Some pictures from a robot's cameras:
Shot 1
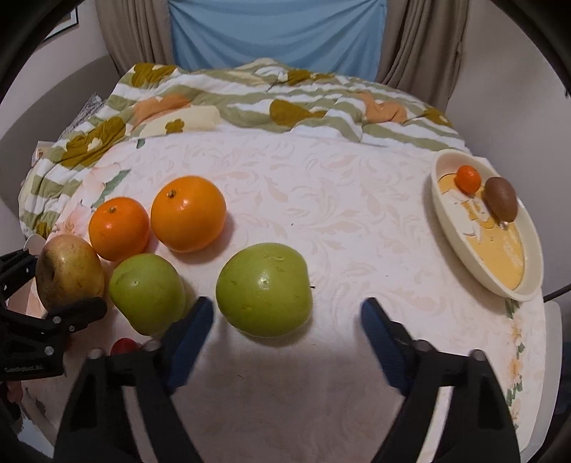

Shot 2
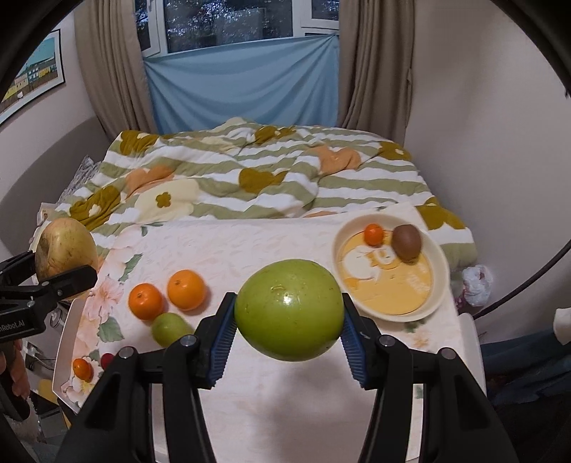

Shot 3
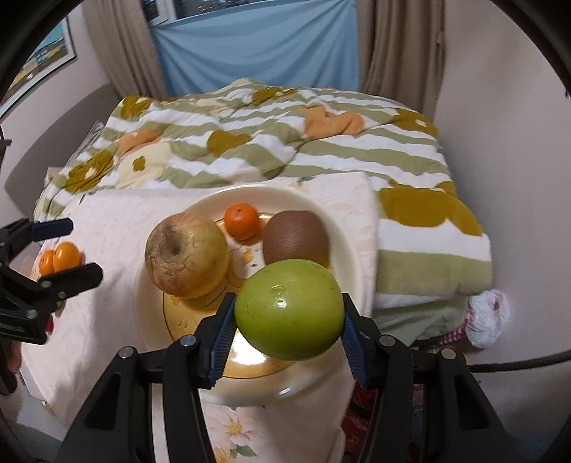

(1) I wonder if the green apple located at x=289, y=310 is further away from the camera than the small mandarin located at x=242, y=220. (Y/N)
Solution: N
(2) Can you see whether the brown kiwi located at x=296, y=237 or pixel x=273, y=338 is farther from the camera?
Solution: brown kiwi located at x=296, y=237
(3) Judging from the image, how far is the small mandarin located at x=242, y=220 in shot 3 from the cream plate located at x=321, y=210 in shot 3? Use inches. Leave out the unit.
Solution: 2.9
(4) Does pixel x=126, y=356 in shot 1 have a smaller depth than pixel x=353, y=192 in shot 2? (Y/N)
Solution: Y
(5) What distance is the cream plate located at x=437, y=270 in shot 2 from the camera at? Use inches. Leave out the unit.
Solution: 11.6
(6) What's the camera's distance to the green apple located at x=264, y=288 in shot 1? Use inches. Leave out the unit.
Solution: 4.0
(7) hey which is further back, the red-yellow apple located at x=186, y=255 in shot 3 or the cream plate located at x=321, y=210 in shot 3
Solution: cream plate
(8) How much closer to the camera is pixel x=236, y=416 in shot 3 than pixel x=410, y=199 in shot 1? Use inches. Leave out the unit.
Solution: 2.4
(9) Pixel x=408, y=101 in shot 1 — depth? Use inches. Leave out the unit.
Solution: 28.6
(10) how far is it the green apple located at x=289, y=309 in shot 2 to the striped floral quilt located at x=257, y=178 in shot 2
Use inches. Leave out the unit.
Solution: 28.2
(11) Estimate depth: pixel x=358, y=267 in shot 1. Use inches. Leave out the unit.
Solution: 6.2
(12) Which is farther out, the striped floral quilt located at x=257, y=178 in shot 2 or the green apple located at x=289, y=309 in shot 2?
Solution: striped floral quilt
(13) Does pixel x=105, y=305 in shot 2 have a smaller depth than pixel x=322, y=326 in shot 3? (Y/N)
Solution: N
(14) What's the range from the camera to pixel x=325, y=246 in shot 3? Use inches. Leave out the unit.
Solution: 6.8
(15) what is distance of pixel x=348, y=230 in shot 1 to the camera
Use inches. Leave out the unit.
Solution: 6.9
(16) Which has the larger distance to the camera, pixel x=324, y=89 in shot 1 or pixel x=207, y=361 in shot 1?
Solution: pixel x=324, y=89 in shot 1
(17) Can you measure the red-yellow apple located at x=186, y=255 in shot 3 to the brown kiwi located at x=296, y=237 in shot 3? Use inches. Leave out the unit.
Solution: 3.3
